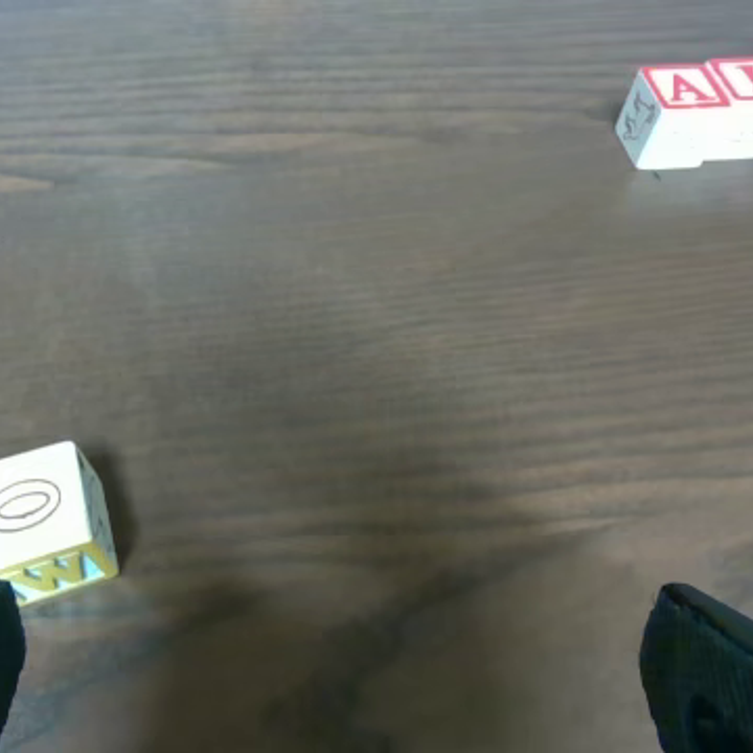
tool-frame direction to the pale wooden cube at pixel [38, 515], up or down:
down
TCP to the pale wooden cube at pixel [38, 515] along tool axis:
2.6 inches
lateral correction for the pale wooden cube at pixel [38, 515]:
left
